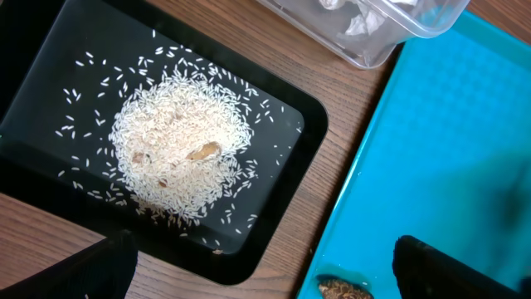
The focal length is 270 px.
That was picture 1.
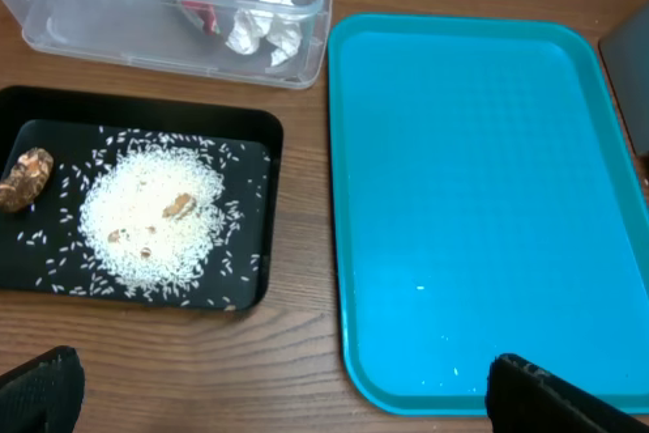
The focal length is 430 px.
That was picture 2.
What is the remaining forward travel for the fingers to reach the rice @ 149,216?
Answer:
27.0 cm
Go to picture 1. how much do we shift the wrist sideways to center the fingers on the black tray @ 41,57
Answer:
left by 19.8 cm
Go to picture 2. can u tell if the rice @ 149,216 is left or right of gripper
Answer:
left
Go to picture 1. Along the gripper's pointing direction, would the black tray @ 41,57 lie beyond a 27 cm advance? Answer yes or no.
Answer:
no
